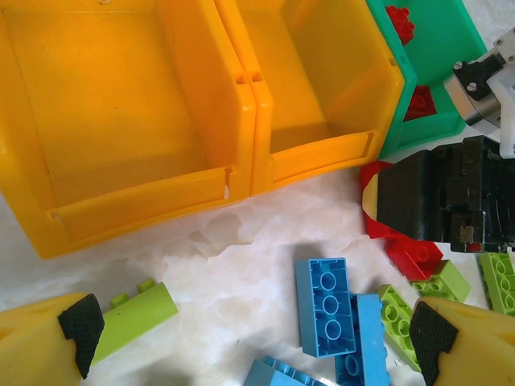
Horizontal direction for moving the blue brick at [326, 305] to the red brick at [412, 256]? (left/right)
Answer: right
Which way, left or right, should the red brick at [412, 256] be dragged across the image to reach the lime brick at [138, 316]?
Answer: left
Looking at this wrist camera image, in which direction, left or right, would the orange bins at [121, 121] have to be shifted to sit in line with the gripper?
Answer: right
